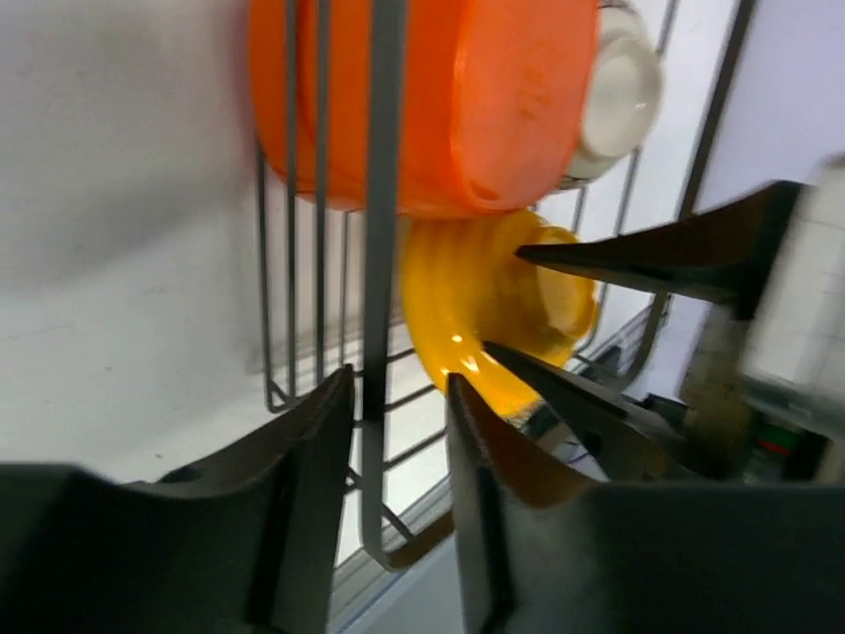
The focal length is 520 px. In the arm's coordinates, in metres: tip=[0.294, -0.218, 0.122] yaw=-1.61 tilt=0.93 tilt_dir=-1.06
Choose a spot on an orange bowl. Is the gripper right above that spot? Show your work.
Orange bowl: pixel (497, 69)
Spot straight below the gripper: (211, 285)
Error right in the picture: about 0.047 m
Error up in the picture: about 0.082 m
Picture right, in the arm's axes = (cos(yaw), sin(yaw)) = (cos(-1.61), sin(-1.61)) = (-0.039, -0.999)
Picture up, in the arm's axes = (-sin(yaw), cos(yaw)) = (0.999, -0.039)
Move = error right * picture right + error up * picture up = 0.047 * (-0.039, -0.999) + 0.082 * (0.999, -0.039) = (0.080, -0.050) m
Target = tip + move = (0.294, -0.218) + (0.080, -0.050) = (0.374, -0.268) m
Length of the move = sqrt(0.080^2 + (-0.050)^2) = 0.094 m
Lined up (within 0.02 m)? 0.094 >= 0.02, so no
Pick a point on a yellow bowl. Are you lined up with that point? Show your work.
Yellow bowl: pixel (470, 293)
Spot straight below the gripper: (211, 285)
Error right in the picture: about 0.073 m
Error up in the picture: about -0.003 m
Picture right, in the arm's axes = (cos(yaw), sin(yaw)) = (cos(-1.61), sin(-1.61)) = (-0.039, -0.999)
Picture up, in the arm's axes = (-sin(yaw), cos(yaw)) = (0.999, -0.039)
Move = error right * picture right + error up * picture up = 0.073 * (-0.039, -0.999) + (-0.003) * (0.999, -0.039) = (-0.006, -0.073) m
Target = tip + move = (0.294, -0.218) + (-0.006, -0.073) = (0.288, -0.291) m
Length of the move = sqrt((-0.006)^2 + (-0.073)^2) = 0.073 m
Lined up (within 0.02 m)? 0.073 >= 0.02, so no
